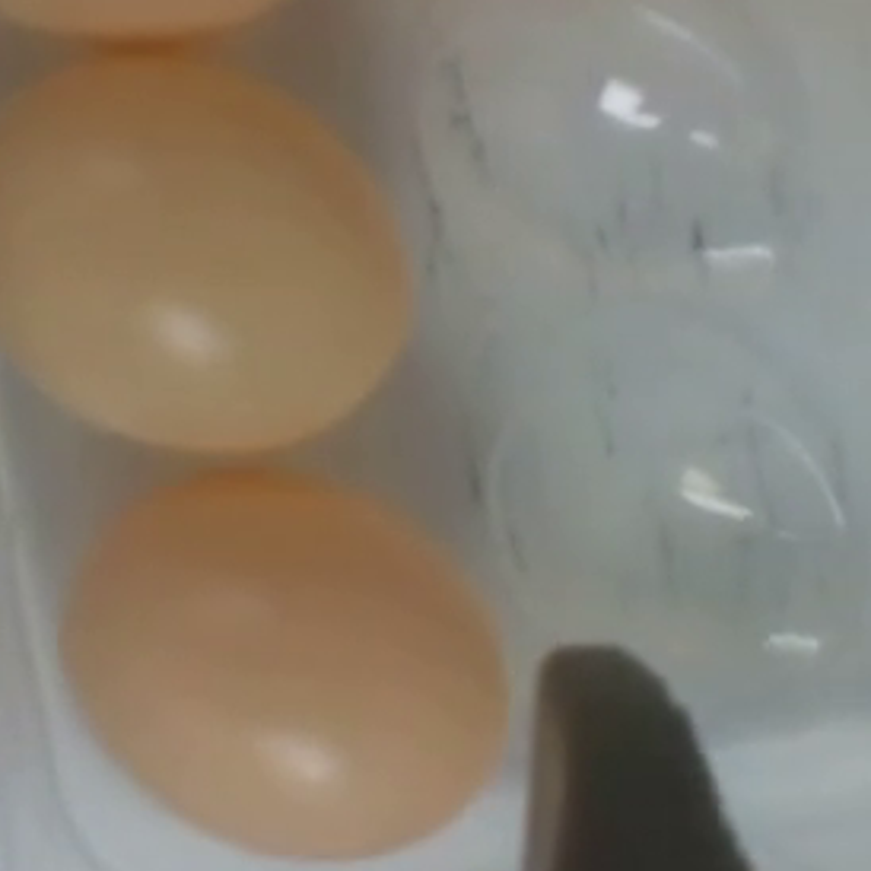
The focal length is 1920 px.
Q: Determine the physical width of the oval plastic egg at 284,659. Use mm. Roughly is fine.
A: A grasp on the oval plastic egg at 284,659 requires a jaw opening of about 55 millimeters.
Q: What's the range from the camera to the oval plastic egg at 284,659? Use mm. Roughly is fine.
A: From the lens, the oval plastic egg at 284,659 is about 221 millimeters away.
